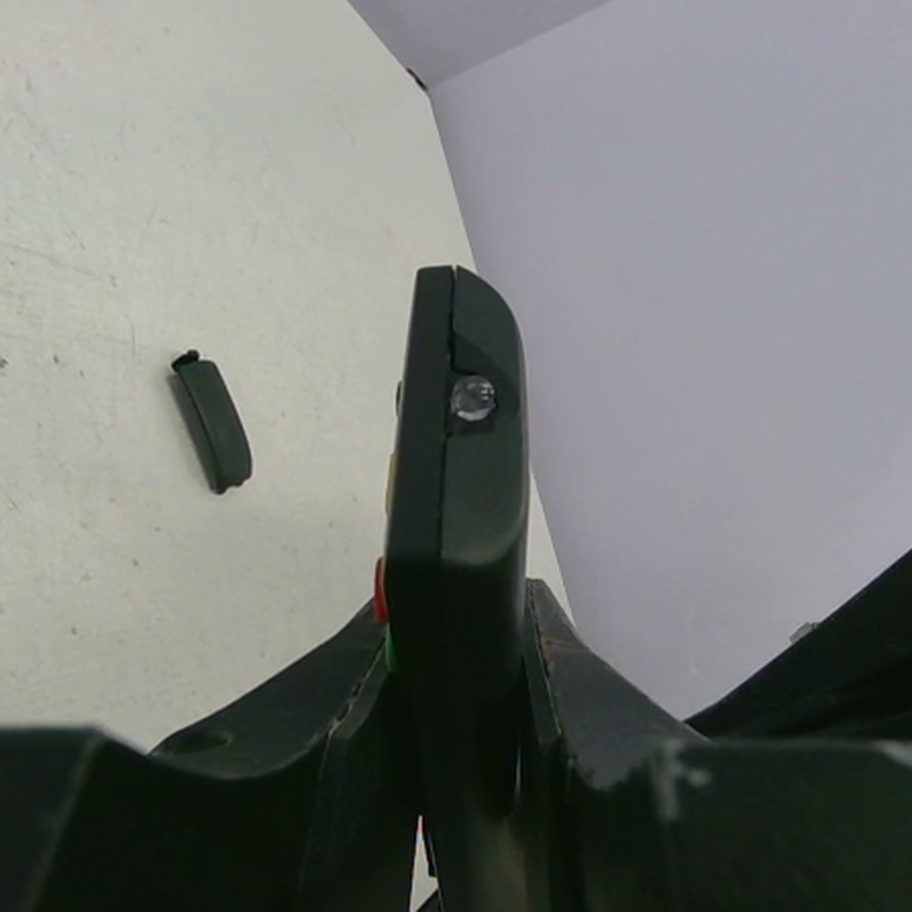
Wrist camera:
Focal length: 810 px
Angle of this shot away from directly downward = 70°
